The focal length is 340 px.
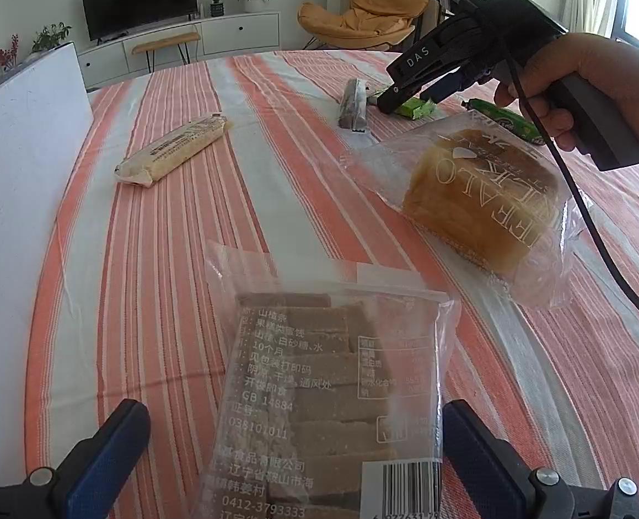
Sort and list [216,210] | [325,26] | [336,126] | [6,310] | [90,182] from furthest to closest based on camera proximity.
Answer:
[325,26] > [336,126] > [90,182] > [216,210] > [6,310]

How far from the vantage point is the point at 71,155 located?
0.716 feet

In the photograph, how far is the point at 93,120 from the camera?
0.952 ft

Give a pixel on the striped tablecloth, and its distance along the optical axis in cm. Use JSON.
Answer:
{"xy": [155, 269], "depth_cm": 14.7}

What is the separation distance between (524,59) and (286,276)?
0.216 meters

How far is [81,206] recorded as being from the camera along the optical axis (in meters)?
0.182

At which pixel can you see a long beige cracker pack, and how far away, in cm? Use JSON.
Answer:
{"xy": [172, 150], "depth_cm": 20.2}

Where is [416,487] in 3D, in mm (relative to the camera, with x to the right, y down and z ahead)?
(27, 58, 72)

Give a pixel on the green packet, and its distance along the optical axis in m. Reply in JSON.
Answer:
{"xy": [420, 106], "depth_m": 0.286}

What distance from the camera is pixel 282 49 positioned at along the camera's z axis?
7.730ft

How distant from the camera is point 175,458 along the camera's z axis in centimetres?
9.1

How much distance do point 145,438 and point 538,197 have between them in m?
0.188

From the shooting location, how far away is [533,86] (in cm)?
17.7

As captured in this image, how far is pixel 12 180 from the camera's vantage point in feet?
0.396

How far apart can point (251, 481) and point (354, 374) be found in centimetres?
4.4

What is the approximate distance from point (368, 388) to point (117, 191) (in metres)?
0.195

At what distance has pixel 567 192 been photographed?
144 millimetres

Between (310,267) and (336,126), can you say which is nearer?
(310,267)

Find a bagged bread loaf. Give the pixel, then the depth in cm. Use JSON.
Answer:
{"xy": [481, 203], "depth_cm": 14.0}

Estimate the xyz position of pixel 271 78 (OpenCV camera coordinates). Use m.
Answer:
(-0.051, -0.214, 0.355)

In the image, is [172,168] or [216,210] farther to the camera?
[172,168]
